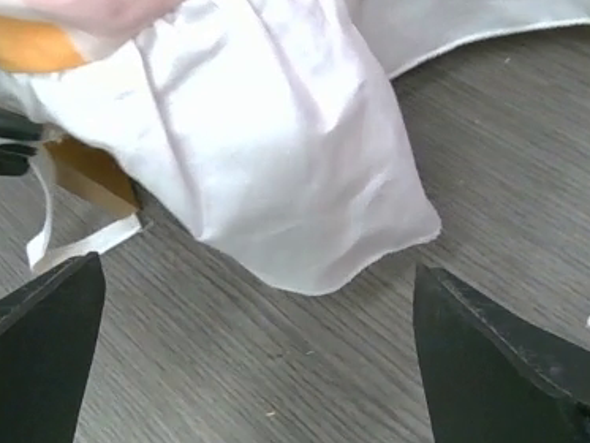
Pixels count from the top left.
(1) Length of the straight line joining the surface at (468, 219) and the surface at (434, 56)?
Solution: 2.4 inches
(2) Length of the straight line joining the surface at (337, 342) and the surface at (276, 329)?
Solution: 0.9 inches
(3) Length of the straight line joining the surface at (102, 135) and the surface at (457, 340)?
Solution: 3.6 inches
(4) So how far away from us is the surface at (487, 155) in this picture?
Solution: 9.5 inches
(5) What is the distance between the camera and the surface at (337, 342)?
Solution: 9.4 inches
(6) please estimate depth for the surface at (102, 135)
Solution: 6.1 inches
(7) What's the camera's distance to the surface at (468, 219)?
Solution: 9.4 inches
